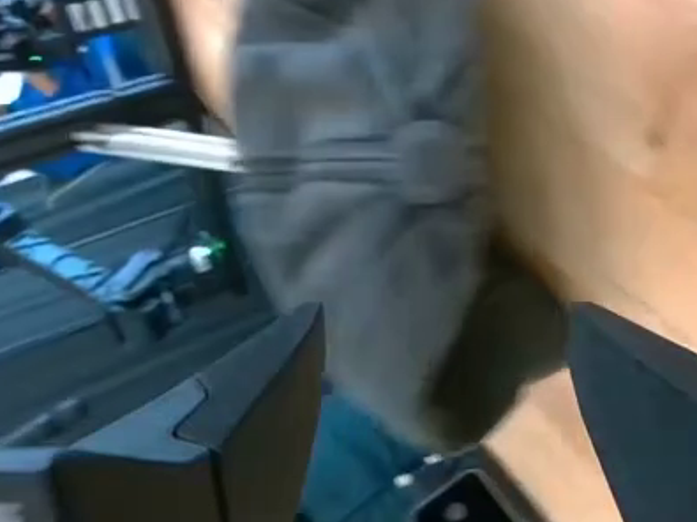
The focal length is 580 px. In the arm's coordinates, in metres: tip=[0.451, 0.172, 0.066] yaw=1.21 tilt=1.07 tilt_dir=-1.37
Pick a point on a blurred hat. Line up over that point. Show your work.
Blurred hat: pixel (355, 150)
Where the gripper would land: (685, 206)
Gap right in the picture ≈ -0.084 m
Gap up in the picture ≈ -0.024 m (measured in the arm's xy plane; from this camera angle, the point appears above the landing spot)
Picture right, in the arm's axes = (cos(yaw), sin(yaw)) = (cos(1.21), sin(1.21)) = (0.353, 0.936)
Picture up, in the arm's axes = (-sin(yaw), cos(yaw)) = (-0.936, 0.353)
Move = gap right × picture right + gap up × picture up = -0.084 × (0.353, 0.936) + (-0.024) × (-0.936, 0.353) = (-0.007, -0.087) m
Target = tip + move = (0.451, 0.172) + (-0.007, -0.087) = (0.444, 0.085) m
Length of the move = √((-0.007)² + (-0.087)²) = 0.087 m
Lined up to begin with (within 0.02 m)? 0.087 ≥ 0.02, so no
